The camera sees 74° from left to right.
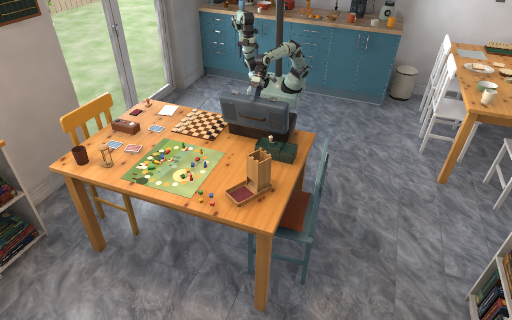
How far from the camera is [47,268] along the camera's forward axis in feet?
7.230

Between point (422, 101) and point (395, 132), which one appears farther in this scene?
point (422, 101)

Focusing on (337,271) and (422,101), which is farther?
(422,101)

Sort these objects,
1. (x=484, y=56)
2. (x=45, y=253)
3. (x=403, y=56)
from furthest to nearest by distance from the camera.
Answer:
(x=403, y=56) > (x=484, y=56) > (x=45, y=253)

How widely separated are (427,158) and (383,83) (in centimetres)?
110.0

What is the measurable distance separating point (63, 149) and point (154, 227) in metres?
1.067

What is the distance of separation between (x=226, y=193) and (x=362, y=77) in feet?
9.559

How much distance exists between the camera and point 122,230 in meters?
2.473

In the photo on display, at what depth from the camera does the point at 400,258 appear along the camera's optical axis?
232.6 cm

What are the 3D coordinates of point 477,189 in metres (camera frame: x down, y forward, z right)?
(0.255, 2.923, 1.912)

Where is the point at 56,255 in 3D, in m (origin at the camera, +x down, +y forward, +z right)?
(0.645, 2.286, -1.347)

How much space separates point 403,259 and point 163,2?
3483mm

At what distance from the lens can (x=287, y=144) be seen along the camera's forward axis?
6.453 feet

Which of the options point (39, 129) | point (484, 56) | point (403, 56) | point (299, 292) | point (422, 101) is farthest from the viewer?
point (403, 56)

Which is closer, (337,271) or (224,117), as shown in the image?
(224,117)

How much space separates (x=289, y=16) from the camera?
389.8 centimetres

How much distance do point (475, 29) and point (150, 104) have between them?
3.665 metres

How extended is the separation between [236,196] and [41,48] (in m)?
1.882

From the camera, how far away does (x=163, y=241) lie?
7.875 ft

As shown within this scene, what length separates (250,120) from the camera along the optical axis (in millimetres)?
1951

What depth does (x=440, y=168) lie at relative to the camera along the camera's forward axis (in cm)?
315.1

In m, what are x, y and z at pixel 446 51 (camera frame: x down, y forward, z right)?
(-1.063, 3.317, 1.866)

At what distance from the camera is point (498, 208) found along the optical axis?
8.839 ft
